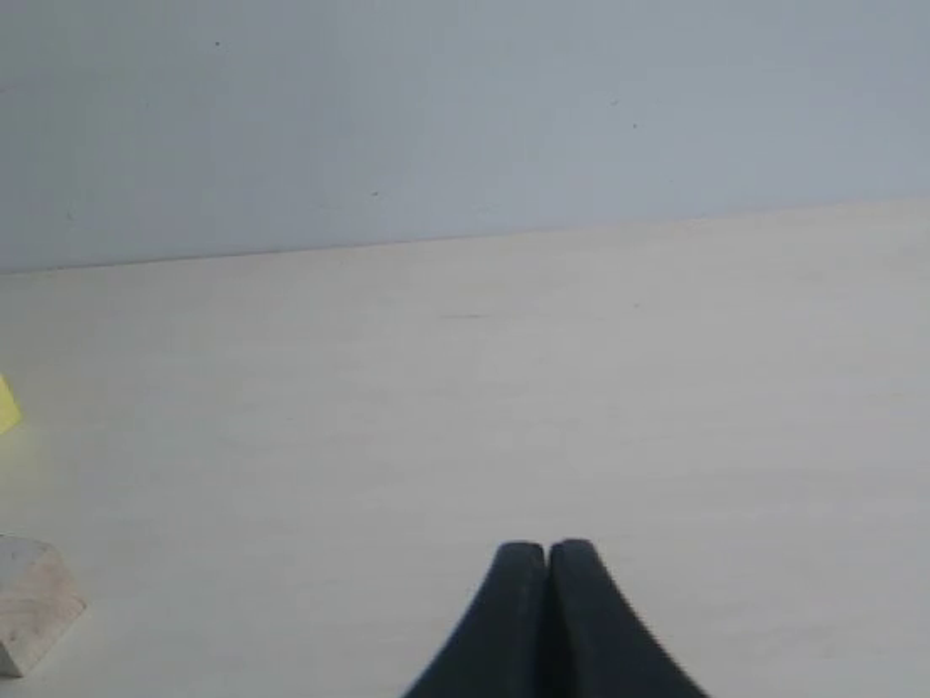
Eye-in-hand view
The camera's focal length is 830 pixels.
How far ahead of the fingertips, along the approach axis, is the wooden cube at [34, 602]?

190 millimeters

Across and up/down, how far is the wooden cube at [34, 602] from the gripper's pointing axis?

205 millimeters left / 134 millimeters down

